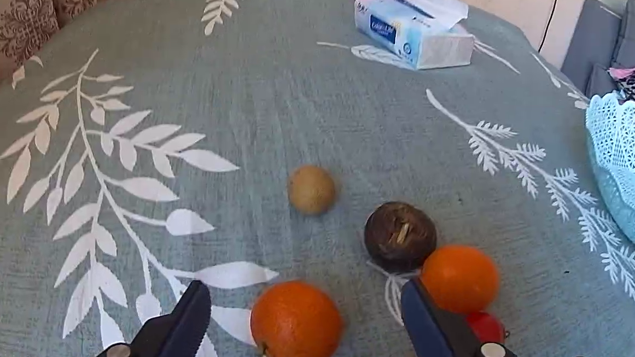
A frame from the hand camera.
Estimate how far from the lens the teal leaf-print tablecloth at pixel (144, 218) is.
18.2 cm
how wide the tan kiwi is?
2.8 cm
How far away from the viewer does the dark round fruit sit?
16.1 cm
The tan kiwi and the tissue box: which is further from the camera?
The tissue box
From the camera, how far is the orange?
11.9 cm
